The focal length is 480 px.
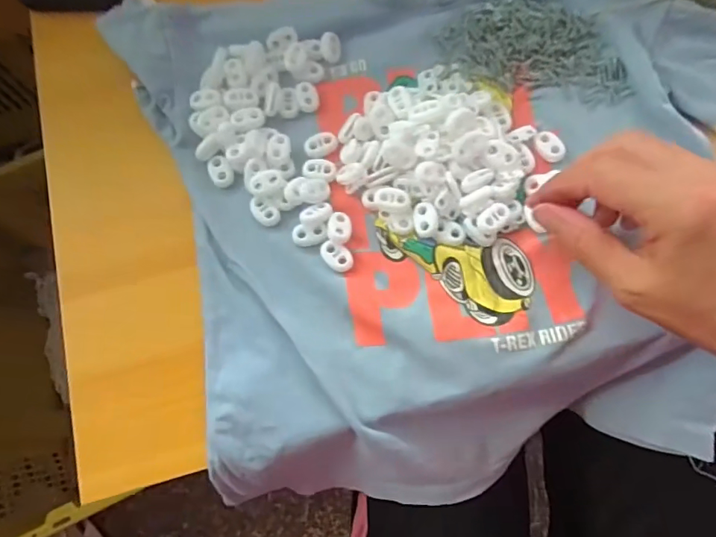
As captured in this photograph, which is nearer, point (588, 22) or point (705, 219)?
point (705, 219)

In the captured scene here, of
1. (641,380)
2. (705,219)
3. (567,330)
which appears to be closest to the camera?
(705,219)

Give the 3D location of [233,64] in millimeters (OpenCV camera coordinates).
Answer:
(-86, -140, 330)

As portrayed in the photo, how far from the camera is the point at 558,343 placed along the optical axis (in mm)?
276

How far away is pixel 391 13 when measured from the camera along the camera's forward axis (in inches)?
13.44

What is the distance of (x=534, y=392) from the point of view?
0.959ft

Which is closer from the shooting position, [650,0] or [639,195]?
[639,195]

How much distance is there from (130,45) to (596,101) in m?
0.319

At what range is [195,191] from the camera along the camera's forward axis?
1.034 feet

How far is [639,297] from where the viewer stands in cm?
23.6

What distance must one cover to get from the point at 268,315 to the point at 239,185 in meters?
0.092

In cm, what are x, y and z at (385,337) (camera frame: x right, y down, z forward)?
(1.6, 4.0, 28.2)

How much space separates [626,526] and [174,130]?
16.15 inches

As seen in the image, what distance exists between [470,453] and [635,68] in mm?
275

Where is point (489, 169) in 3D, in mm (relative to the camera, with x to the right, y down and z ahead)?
(82, -62, 300)

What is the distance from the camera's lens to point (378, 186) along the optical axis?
307 mm

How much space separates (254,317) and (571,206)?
18.9cm

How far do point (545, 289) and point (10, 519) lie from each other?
690 mm

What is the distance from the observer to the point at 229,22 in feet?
1.137

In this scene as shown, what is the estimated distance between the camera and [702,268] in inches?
8.44

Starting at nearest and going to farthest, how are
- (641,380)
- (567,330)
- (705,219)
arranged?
(705,219)
(567,330)
(641,380)

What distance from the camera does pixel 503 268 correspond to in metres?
0.295

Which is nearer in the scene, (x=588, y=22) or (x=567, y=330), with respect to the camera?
(x=567, y=330)
